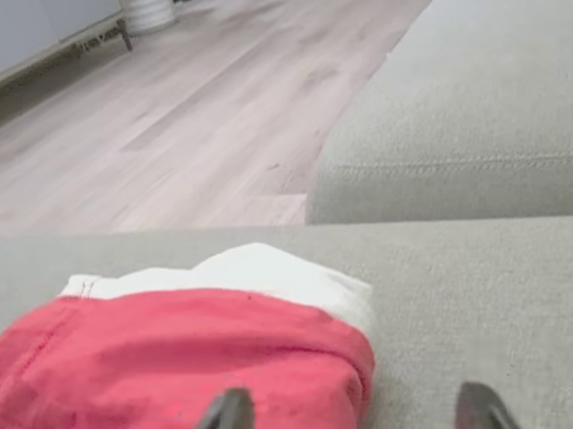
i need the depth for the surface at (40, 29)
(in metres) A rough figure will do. 2.79 metres
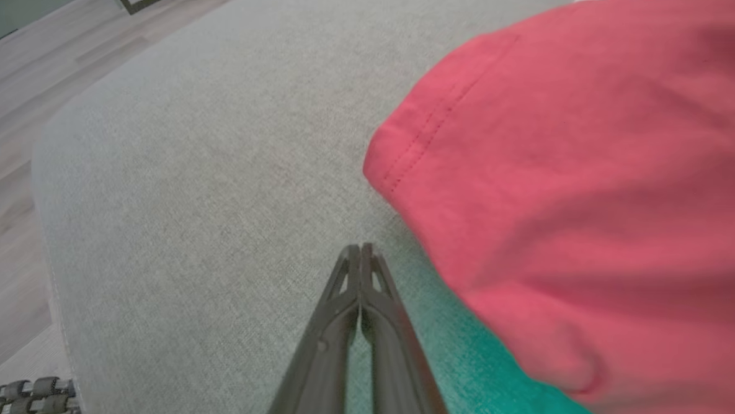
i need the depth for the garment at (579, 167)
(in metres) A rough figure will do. 0.09 metres
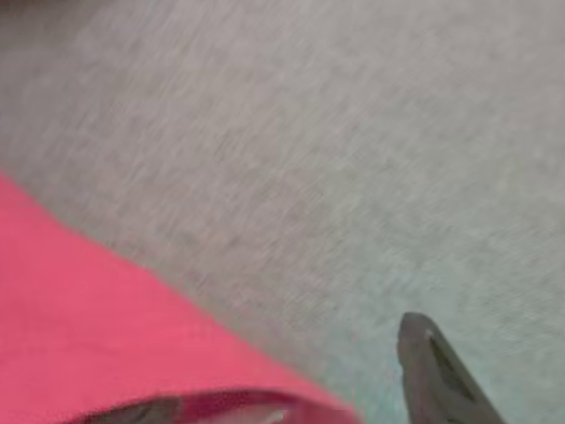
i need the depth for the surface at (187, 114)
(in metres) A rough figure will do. 0.15 metres
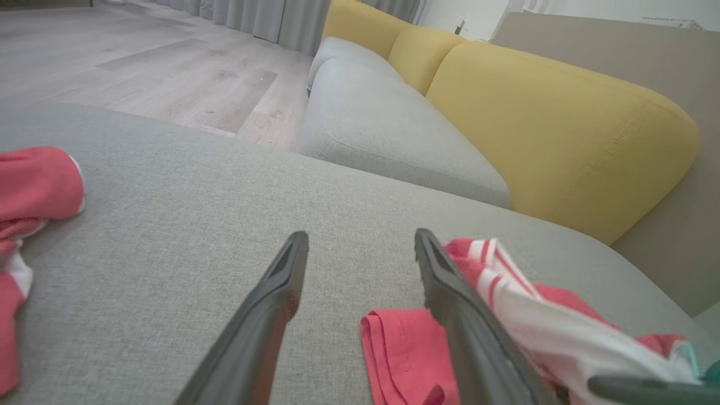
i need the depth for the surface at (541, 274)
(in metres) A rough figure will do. 0.34 metres
